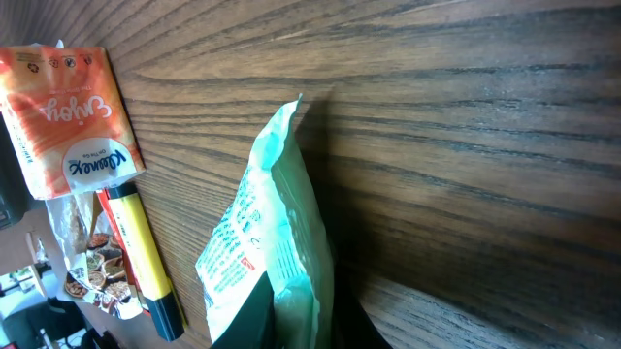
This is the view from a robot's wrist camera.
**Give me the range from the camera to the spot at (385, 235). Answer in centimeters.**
Looks like 9.3 centimeters.

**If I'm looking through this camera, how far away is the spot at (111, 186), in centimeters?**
It's roughly 18.3 centimeters from the lens.

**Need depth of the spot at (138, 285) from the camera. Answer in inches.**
That's 9.7 inches.

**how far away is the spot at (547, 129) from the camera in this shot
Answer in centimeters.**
Estimated at 6.1 centimeters.

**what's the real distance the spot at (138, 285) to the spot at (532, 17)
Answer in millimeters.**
roughly 282 millimeters

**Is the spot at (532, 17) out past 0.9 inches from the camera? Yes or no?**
Yes

